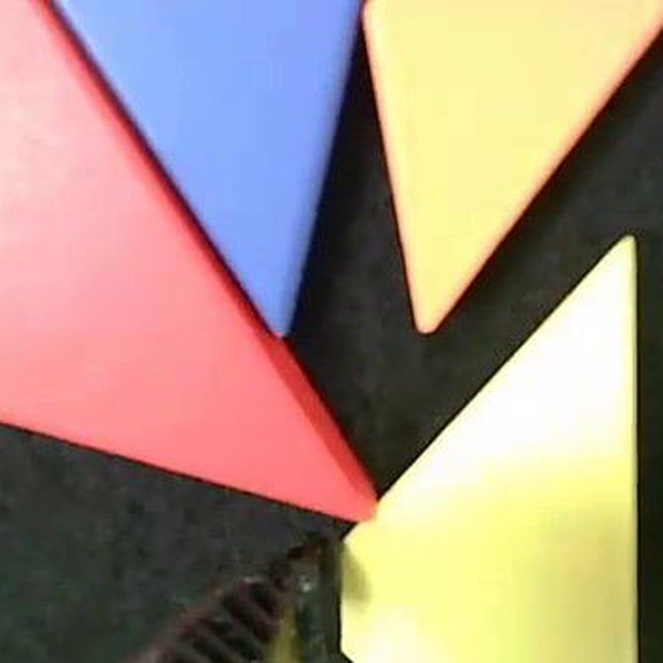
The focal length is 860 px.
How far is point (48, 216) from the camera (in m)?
0.102
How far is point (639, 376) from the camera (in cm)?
11.3
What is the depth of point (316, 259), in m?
0.108
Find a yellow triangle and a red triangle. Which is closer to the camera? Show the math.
Yellow triangle: at (490, 595), depth ≈ 12.9 cm
Red triangle: at (25, 278), depth ≈ 10.6 cm
Compare the depths: 10.6 < 12.9
Answer: red triangle
